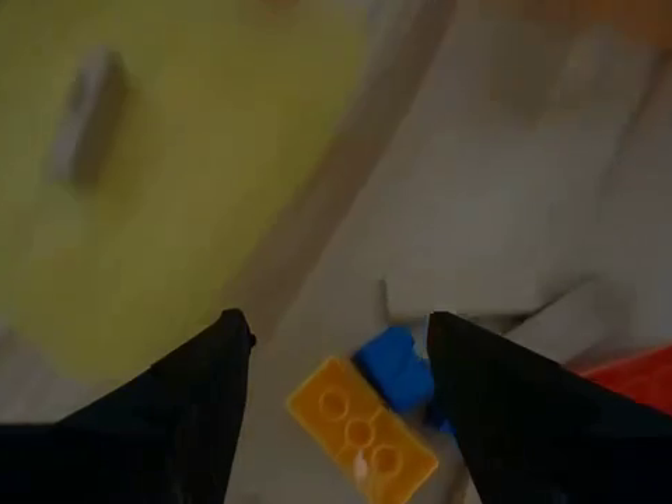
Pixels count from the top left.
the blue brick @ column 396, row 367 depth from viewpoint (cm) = 19.4
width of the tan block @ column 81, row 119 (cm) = 2.8
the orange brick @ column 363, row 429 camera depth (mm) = 194
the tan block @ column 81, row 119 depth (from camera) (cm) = 23.1
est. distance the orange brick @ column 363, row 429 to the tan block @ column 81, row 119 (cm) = 20.4
